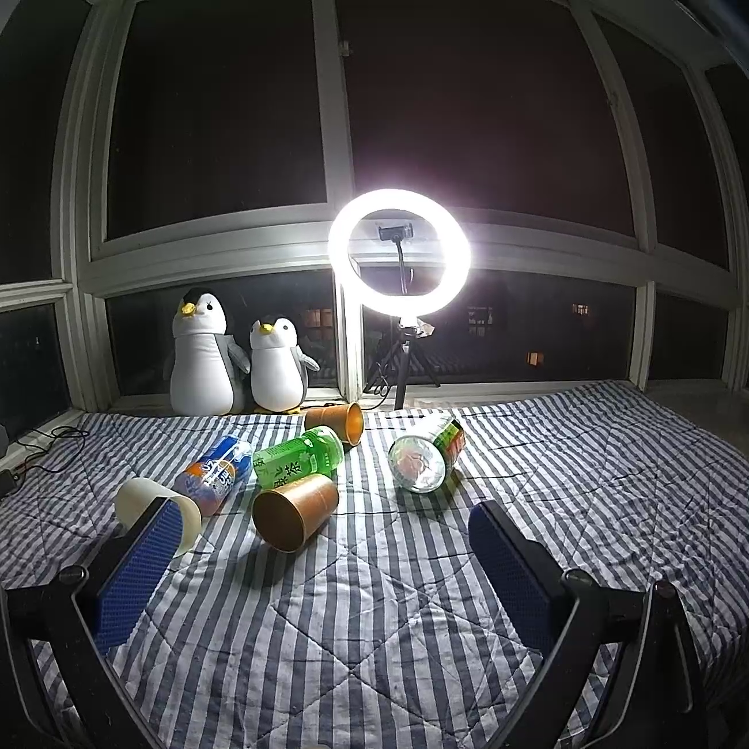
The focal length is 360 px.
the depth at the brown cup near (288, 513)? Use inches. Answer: 14
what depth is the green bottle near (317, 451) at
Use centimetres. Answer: 48
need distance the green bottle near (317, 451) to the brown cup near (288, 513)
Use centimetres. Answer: 13
